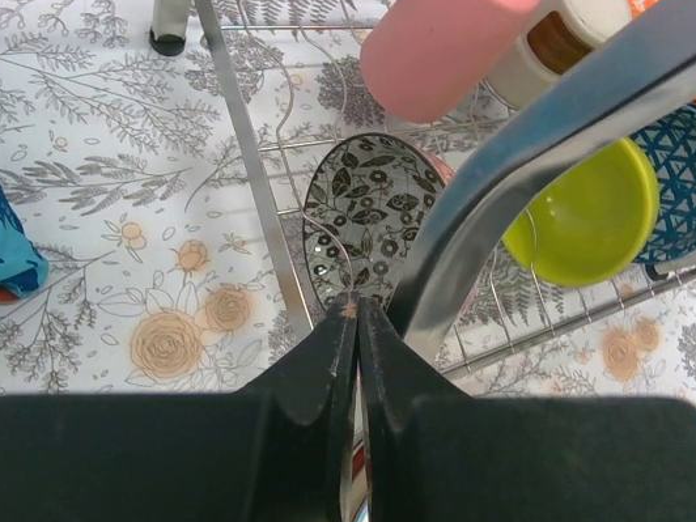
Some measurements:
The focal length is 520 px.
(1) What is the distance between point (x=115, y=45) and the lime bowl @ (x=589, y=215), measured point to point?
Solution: Approximately 32.8 centimetres.
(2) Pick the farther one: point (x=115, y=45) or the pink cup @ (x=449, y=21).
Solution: Point (x=115, y=45).
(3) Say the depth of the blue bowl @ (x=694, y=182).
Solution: Approximately 33.5 centimetres.
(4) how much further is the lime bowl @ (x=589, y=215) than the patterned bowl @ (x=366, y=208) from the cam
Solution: Approximately 5.4 centimetres.
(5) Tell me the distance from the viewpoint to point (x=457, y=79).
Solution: Approximately 31.6 centimetres.
